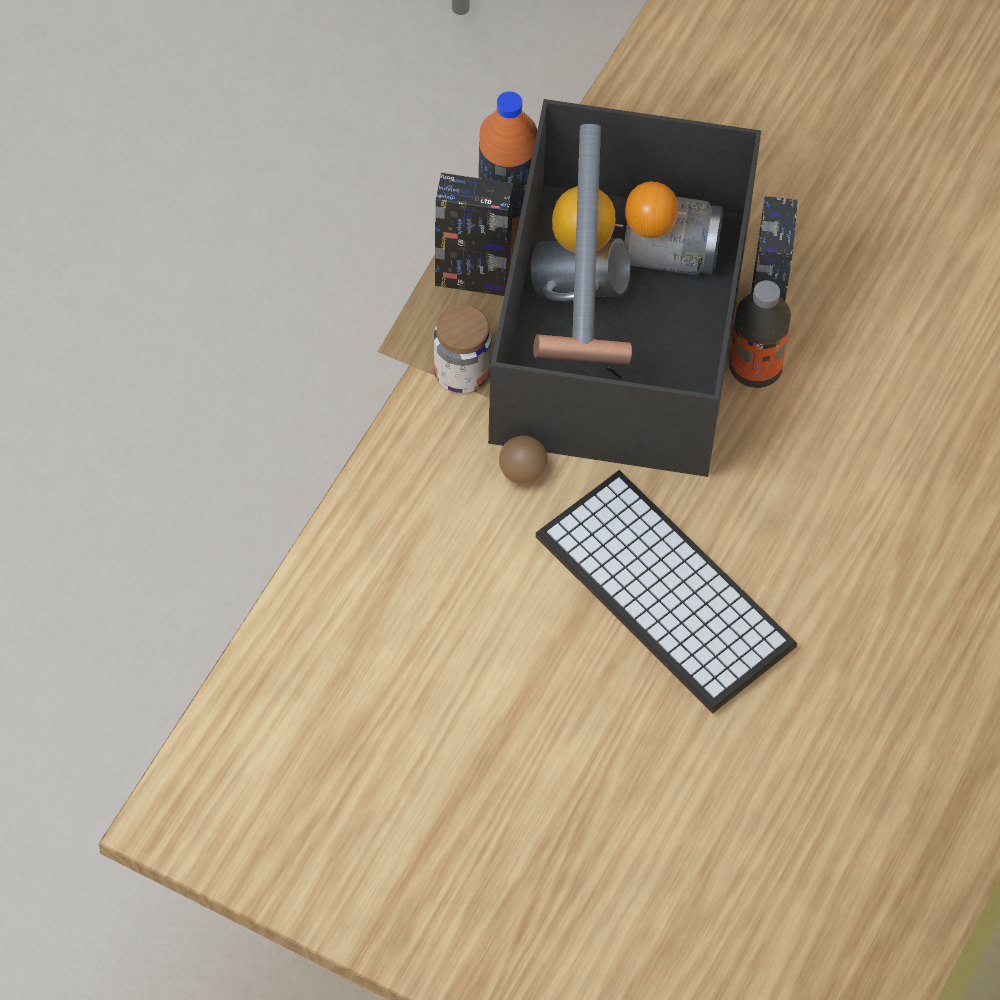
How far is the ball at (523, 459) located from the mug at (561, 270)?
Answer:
Roughly 0.25 meters
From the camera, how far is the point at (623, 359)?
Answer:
Roughly 4.11 meters
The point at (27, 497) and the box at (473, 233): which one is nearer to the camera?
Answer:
The box at (473, 233)
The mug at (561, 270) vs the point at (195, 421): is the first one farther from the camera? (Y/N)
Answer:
N
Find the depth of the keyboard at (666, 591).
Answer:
Roughly 4.07 meters
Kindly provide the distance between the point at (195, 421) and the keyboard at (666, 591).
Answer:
Roughly 1.22 meters
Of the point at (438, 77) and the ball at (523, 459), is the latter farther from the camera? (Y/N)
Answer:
N
